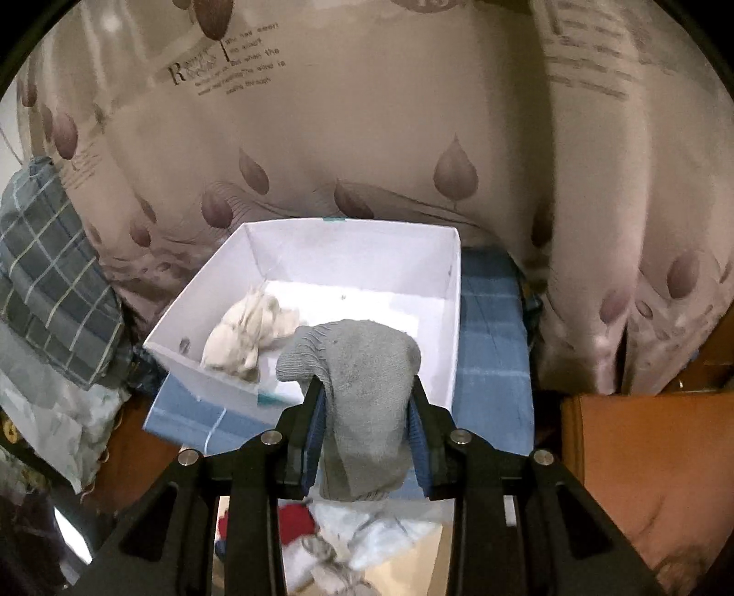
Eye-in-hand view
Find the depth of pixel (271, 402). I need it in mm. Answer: 203 mm, roughly.
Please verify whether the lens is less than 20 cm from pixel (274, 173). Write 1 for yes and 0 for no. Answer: 0
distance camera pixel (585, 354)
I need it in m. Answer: About 0.302 m.
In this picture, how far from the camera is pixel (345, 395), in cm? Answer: Approximately 10.4 cm.
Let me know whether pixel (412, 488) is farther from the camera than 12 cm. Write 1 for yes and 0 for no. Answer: 1
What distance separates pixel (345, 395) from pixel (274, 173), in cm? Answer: Best guess: 38.5 cm.
